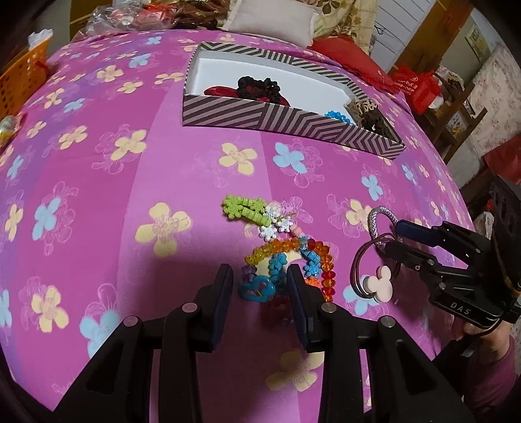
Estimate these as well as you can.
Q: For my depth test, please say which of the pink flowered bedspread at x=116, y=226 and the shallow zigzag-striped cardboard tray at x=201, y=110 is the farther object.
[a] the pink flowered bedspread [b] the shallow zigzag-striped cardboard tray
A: b
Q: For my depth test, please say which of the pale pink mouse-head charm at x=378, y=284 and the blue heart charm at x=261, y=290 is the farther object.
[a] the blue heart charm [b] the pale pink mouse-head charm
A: b
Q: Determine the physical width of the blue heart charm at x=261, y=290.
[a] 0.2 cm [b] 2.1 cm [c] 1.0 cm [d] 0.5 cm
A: b
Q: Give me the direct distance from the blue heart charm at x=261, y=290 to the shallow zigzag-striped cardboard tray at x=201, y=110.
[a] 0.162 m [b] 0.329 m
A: a
